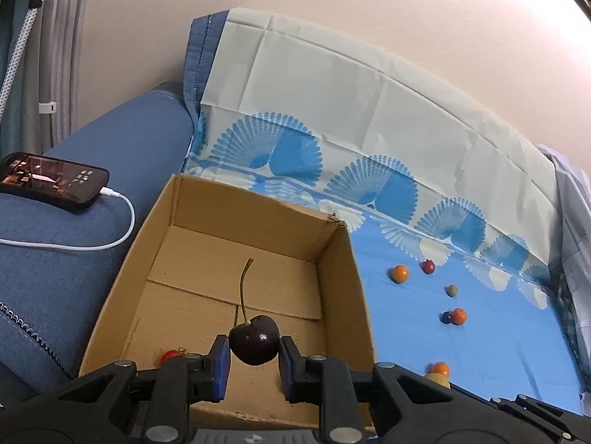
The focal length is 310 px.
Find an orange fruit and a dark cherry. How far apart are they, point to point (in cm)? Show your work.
Orange fruit: pixel (398, 273), depth ≈ 61.1 cm
Dark cherry: pixel (254, 342), depth ≈ 13.7 cm
Gap in the image plane ≈ 30.1 cm
Depth gap = 61.1 − 13.7 = 47.4 cm
Total distance = √(gap in the image plane² + depth gap²) = √(30.1² + 47.4²) = 56.1 cm
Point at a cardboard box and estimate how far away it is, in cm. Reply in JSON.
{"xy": [174, 292], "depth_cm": 42.1}
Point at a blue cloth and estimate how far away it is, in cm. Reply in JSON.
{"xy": [57, 291], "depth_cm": 24.9}
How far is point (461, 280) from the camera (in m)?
0.710
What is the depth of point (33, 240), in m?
0.247
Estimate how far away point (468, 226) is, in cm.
78.3
